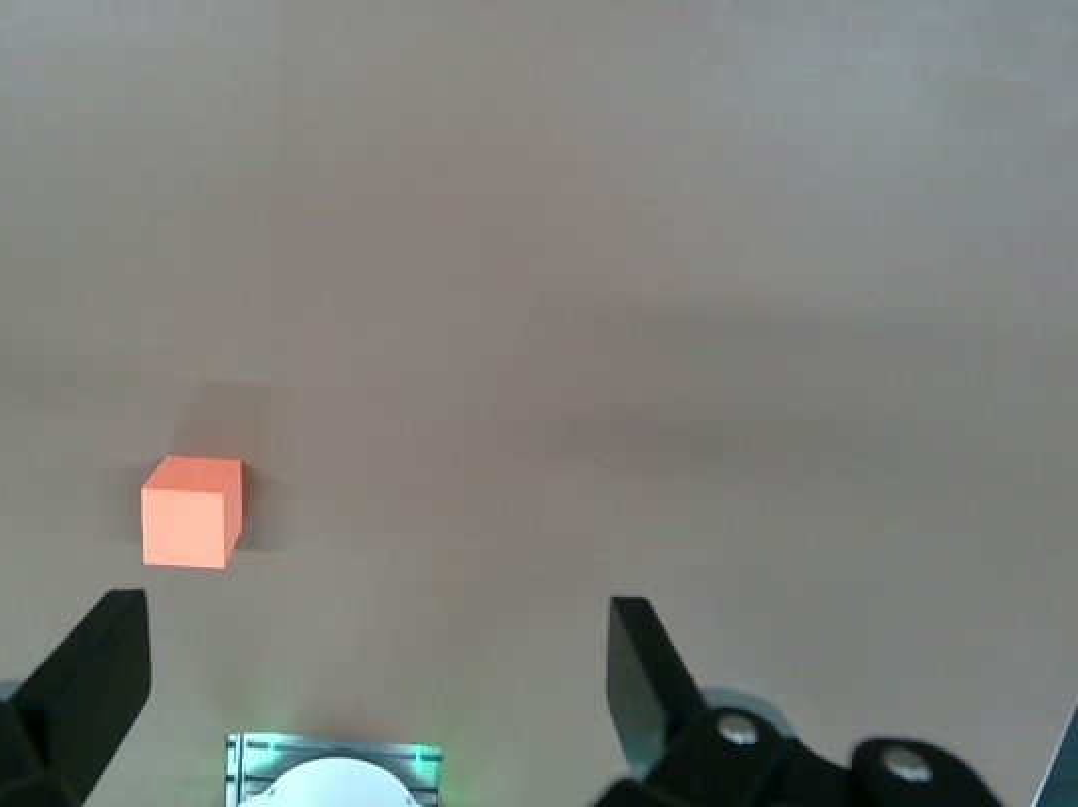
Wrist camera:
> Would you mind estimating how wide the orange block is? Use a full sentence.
The orange block is roughly 73 mm across.
